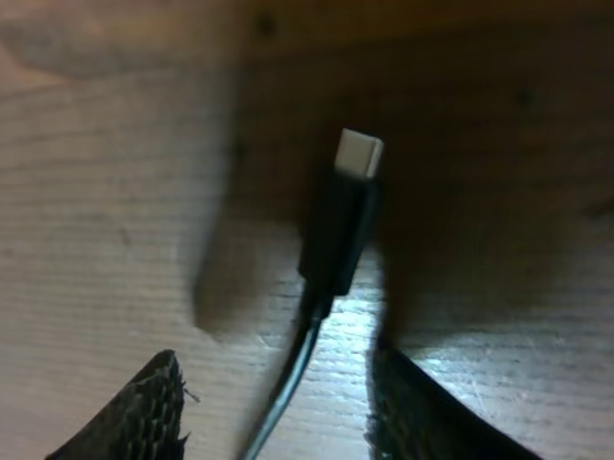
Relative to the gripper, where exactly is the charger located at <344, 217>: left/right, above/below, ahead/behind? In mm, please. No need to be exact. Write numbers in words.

right by fifteen millimetres, up by forty millimetres, forward by zero millimetres

